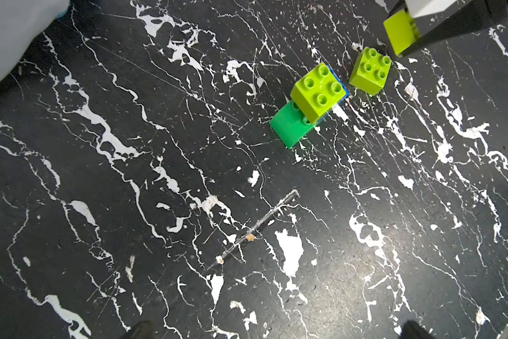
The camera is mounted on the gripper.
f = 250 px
Does a 0.08m forward stroke of the gripper leave the fingertips short of the top lime brick at (320, 90)?
yes

Could you check whether the gripper is right or left of the top lime brick at (320, 90) in this image?
left

In the direction the gripper is pointing, would moving 0.4m leave the fingertips short of the dark green brick at (288, 127)?
no

Quick check: is the dark green brick at (288, 127) within 0.05m of the gripper's aim line?
yes

